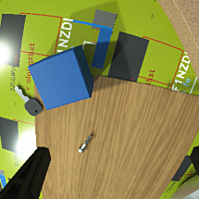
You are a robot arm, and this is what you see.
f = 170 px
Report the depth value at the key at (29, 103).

219 millimetres

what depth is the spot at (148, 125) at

231 millimetres

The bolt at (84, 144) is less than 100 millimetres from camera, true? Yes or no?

no

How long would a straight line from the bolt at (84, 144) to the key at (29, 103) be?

99 millimetres

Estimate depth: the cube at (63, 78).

156 millimetres

